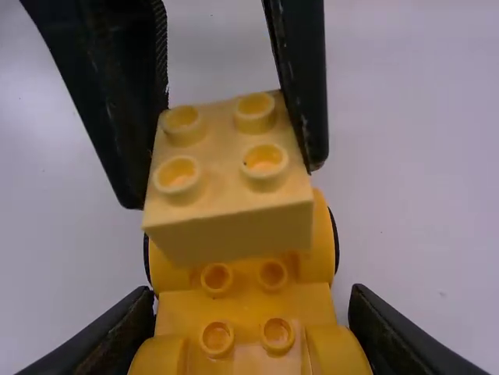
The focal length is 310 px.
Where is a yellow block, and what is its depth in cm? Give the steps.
Location: (229, 197)
Edges: (147, 190), (305, 168)
Apparent size = sqrt((305 - 147)^2 + (190 - 168)^2) = 160 px
Physical size ≈ 3.1 cm
Distance from the camera = focal length * physical size / apparent size = 310 * 3.1 / 160 = 6.0 cm
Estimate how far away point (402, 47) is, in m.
0.226
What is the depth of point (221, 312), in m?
0.084
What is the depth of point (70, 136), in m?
0.167
